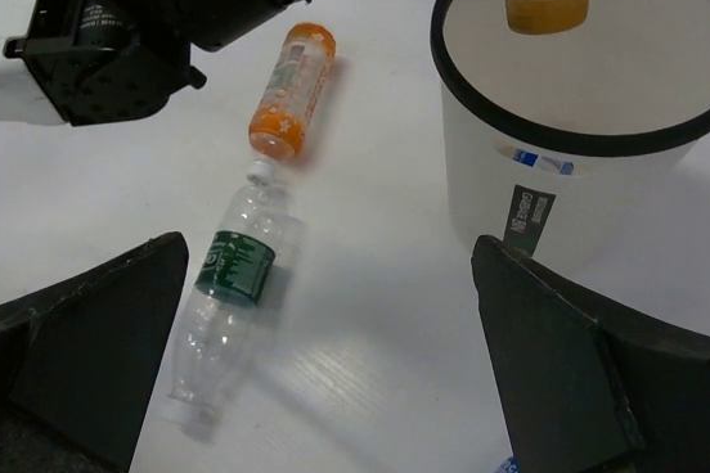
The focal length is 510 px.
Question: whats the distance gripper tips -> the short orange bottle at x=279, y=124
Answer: 416mm.

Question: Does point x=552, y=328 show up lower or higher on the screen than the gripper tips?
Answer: Lower.

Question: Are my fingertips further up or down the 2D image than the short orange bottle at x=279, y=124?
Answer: Down.

